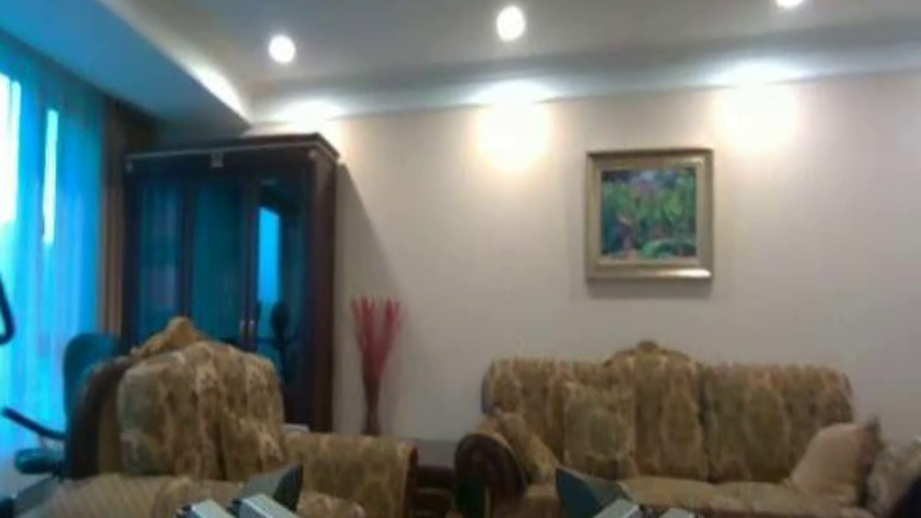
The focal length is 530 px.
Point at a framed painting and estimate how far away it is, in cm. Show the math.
Position in the image: (649, 215)
Endpoints: (585, 215), (713, 215)
Span in the image = 713 - 585 = 128 px
Actual span ~ 80.3 cm
Depth = focal length * actual span / span in the image = 530 * 80.3 / 128 = 332.5 cm
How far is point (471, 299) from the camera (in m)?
3.79
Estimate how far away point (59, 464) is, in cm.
262.0
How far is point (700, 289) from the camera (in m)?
3.46
